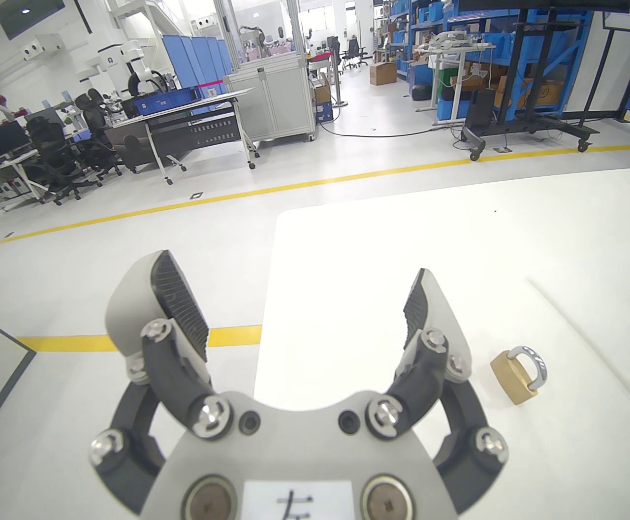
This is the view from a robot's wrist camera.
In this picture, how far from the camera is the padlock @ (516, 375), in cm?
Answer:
Approximately 21.4 centimeters.
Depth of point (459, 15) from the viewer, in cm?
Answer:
The depth is 230.8 centimeters.
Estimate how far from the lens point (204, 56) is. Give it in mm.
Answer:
Maybe 2702 millimeters.
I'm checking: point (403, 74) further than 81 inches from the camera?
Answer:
Yes.
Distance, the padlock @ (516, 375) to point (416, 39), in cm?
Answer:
Around 533.9 centimeters, point to point.
